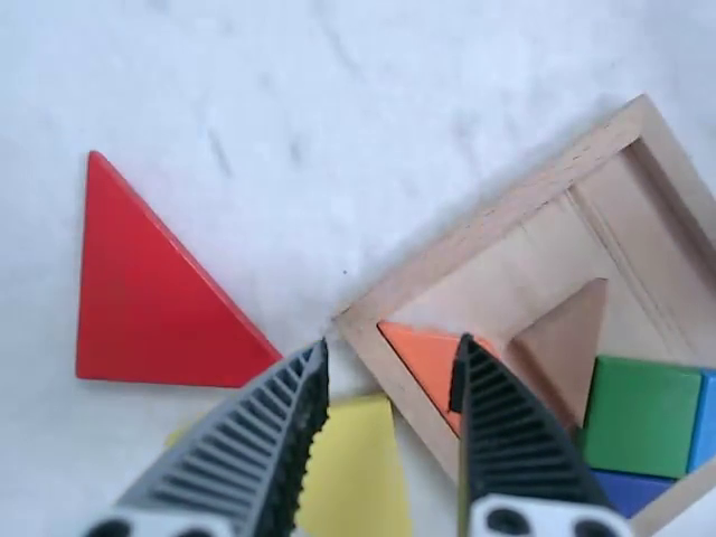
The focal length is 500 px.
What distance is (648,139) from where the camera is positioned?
0.164 meters

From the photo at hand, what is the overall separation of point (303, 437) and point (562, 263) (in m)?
0.107

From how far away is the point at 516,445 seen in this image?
9.2cm

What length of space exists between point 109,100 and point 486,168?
0.121m

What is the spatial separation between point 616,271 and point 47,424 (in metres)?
0.192

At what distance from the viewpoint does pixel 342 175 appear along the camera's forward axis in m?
0.162

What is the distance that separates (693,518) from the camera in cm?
17.3

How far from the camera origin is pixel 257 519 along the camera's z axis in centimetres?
7.7

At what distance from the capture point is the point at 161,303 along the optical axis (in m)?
0.153

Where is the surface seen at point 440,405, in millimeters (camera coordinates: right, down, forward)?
(27, 44, 165)

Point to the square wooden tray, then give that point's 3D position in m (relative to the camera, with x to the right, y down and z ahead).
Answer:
(503, 218), at (0.048, -0.017, 0.164)

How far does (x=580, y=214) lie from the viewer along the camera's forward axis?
165 millimetres

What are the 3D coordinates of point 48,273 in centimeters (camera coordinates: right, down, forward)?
(-9.8, 0.1, 16.0)

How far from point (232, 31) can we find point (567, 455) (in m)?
0.149

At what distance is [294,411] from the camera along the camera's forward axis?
0.331ft
